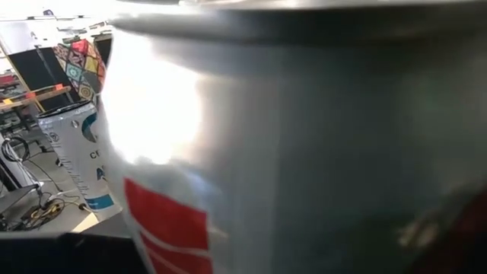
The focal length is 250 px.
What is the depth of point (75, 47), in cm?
470.5
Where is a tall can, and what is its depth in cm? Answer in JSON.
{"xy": [66, 122], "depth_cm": 25.8}
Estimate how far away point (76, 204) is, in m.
2.395
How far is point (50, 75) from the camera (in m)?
4.280
